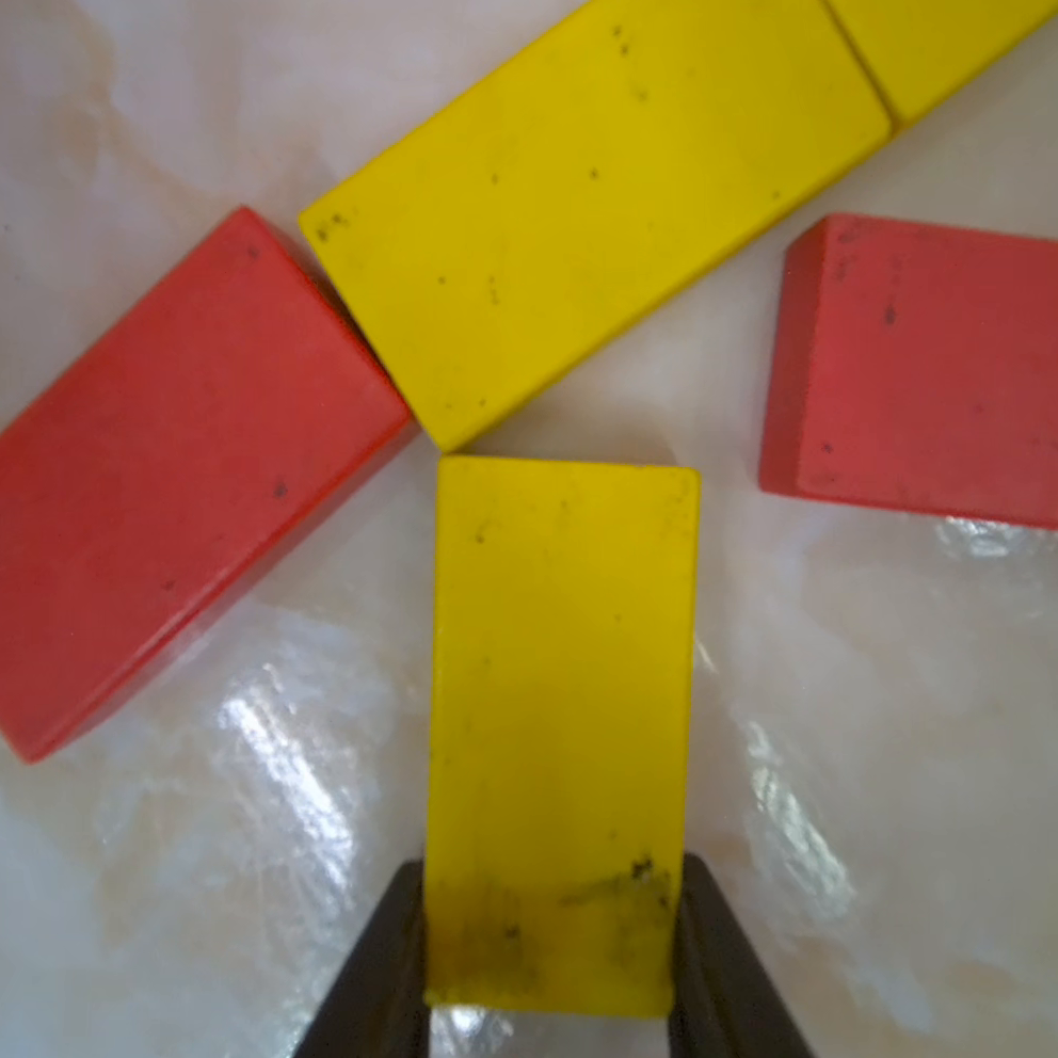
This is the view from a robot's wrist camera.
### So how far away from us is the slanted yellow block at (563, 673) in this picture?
The depth is 8.3 cm.

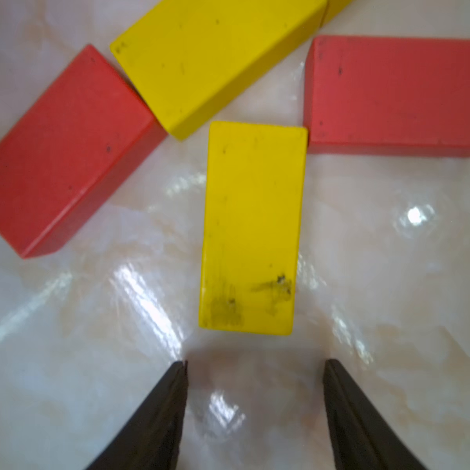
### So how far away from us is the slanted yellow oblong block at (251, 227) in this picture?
The depth is 8.3 cm.

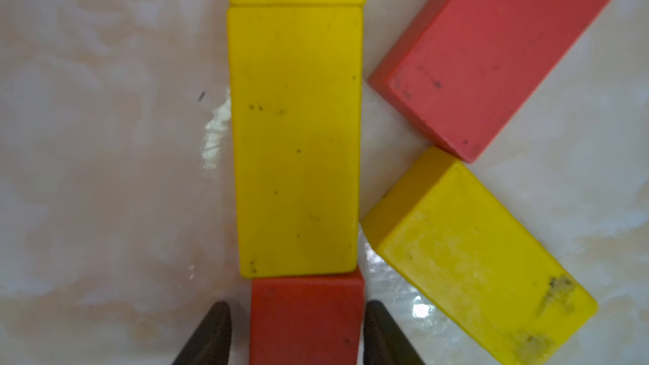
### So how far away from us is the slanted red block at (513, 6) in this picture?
The depth is 7.1 cm.

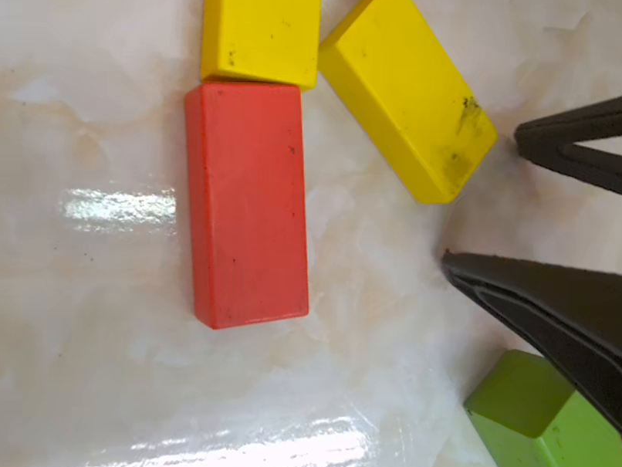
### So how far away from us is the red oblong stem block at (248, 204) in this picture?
The depth is 13.6 cm.

